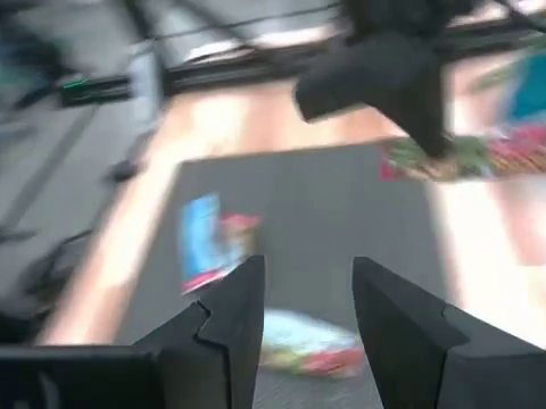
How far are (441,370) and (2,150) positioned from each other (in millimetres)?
3029

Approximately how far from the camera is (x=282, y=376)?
0.331 m

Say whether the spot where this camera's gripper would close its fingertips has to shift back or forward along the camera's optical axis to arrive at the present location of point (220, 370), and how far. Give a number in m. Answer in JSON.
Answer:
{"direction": "back", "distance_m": 0.054}

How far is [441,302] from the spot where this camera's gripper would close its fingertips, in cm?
4.1

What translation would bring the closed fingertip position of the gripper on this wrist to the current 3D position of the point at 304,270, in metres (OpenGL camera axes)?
(0.022, -0.052, -0.287)

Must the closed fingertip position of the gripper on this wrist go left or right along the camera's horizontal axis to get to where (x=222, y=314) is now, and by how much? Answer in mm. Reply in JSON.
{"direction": "left", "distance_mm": 21}

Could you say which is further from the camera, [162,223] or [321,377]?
[162,223]

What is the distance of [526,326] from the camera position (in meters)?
0.312

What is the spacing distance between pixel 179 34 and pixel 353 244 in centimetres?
51.7

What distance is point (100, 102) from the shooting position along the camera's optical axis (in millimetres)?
753

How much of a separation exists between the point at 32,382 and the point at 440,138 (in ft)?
0.866

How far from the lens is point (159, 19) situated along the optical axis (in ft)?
2.066

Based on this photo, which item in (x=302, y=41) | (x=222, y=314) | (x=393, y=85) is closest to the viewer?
(x=222, y=314)

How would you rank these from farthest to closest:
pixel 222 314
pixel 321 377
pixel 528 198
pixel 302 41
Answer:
pixel 302 41
pixel 528 198
pixel 321 377
pixel 222 314

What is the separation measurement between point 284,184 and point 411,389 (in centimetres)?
42.3

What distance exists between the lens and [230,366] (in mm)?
61

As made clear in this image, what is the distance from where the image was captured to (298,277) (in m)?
0.393

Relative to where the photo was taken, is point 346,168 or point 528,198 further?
point 346,168

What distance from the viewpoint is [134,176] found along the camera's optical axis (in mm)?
574

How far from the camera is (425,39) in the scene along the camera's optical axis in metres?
0.217

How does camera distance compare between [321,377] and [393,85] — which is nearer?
[393,85]

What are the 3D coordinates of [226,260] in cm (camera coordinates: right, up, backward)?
(-5.1, -6.3, -41.6)

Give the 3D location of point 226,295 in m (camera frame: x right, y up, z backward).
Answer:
(-0.010, -0.019, -0.077)

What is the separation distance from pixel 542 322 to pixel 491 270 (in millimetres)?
57

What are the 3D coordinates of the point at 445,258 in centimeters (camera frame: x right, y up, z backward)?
(17.3, -5.4, -37.0)

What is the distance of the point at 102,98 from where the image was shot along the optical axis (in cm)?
75.6

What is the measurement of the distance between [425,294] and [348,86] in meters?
0.132
